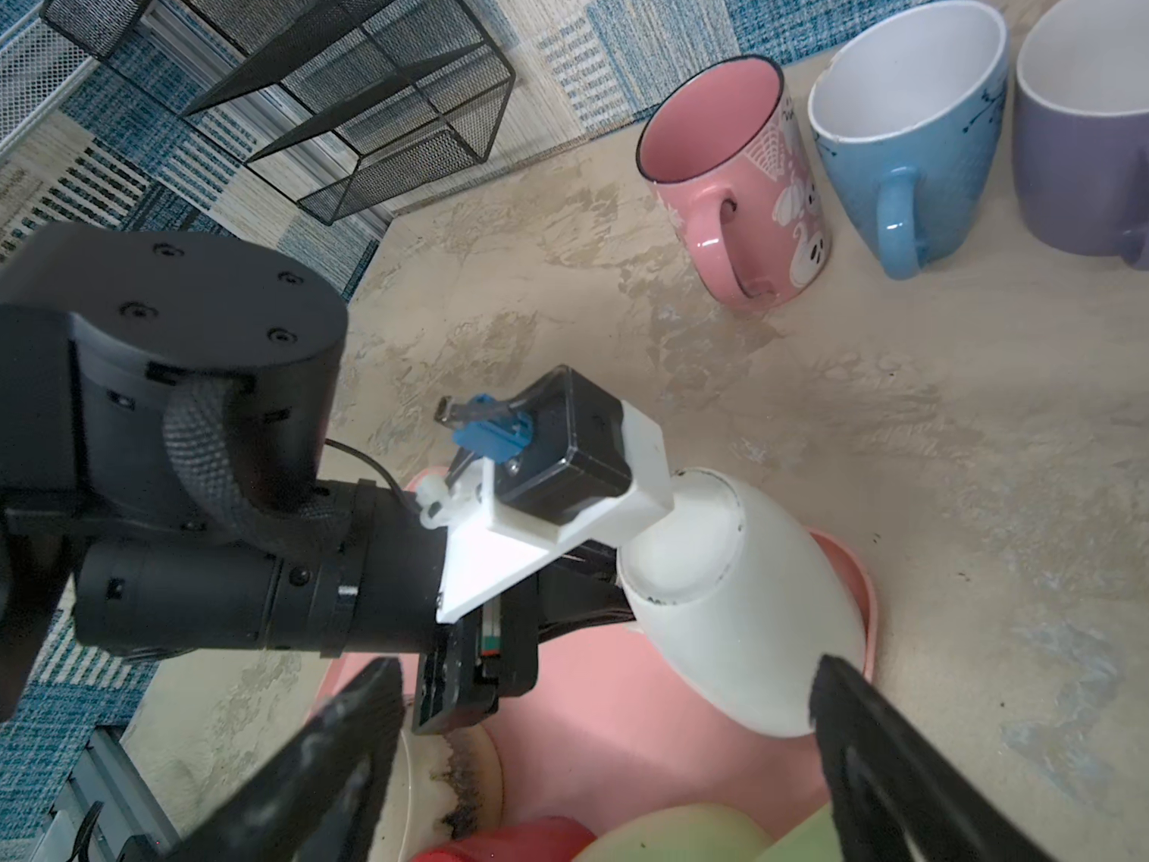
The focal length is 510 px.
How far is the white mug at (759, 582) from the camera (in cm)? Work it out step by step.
True span ~ 6.6 cm
Endpoints: (684, 679), (802, 527)
Span in the image = sqrt((802 - 684)**2 + (679 - 527)**2) = 192 px
Depth = focal length * true span / span in the image = 510 * 6.6 / 192 = 17.5 cm
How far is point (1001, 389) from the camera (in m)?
0.252
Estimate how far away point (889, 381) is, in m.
0.283
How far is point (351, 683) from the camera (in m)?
0.084
